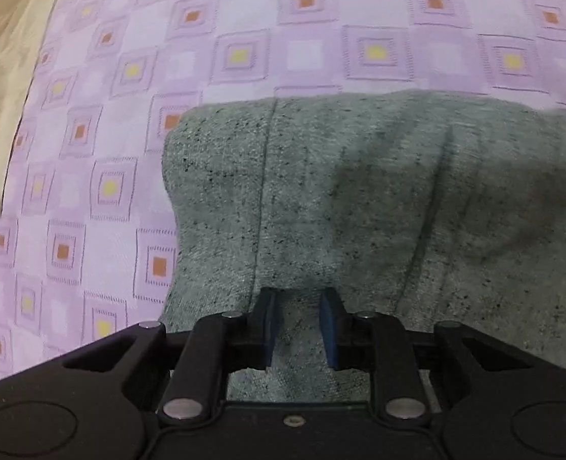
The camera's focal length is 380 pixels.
### Which one is less deep in the scene, the spot at column 484, row 51 or the spot at column 332, row 173? Reply in plain English.
Of the spot at column 332, row 173 and the spot at column 484, row 51, the one nearer the lens is the spot at column 332, row 173.

### Work out how far the spot at column 555, row 55 is from the camera's viewpoint. Reply in plain English.
The estimated depth of the spot at column 555, row 55 from the camera is 6.0 inches.

### How far away does the spot at column 359, row 291 sit from the point where this was shot? Reply in plain English.
The camera is separated from the spot at column 359, row 291 by 5.7 inches.

### Work out how far the spot at column 291, row 344 is from the camera's viewpoint. Reply in plain English.
From the viewpoint of this photo, the spot at column 291, row 344 is 5.9 inches away.

### In this picture, how far from the camera is the spot at column 412, row 251? Reply in plain English.
Relative to the camera, the spot at column 412, row 251 sits at a depth of 5.5 inches.

### How far into the scene is the spot at column 418, row 199, counting from the camera? Reply in plain English.
Along the camera's viewing axis, the spot at column 418, row 199 is 5.4 inches out.

